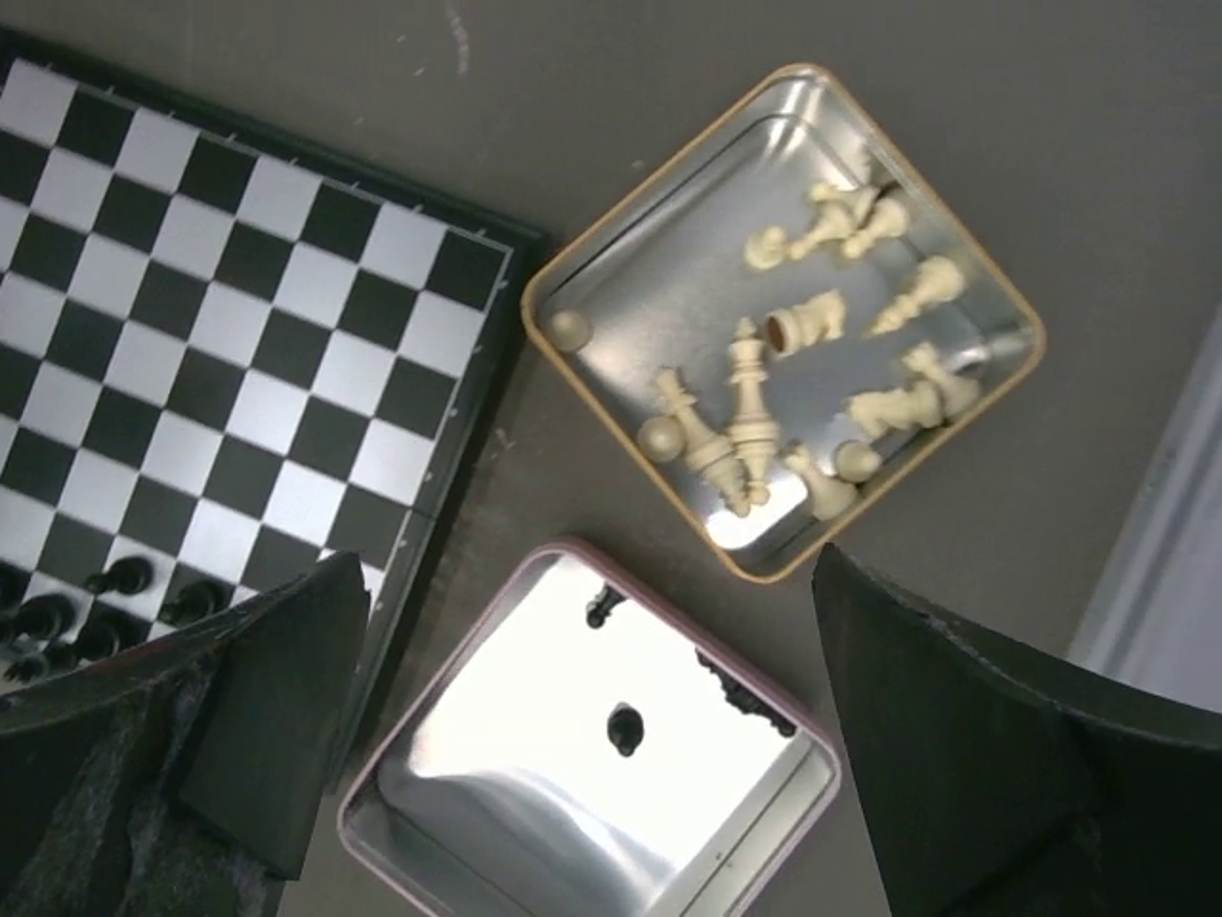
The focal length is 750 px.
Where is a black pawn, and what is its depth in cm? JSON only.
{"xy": [128, 574], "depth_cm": 38.7}
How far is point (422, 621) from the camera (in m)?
0.409
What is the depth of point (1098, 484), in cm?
39.7
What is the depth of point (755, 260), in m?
0.390
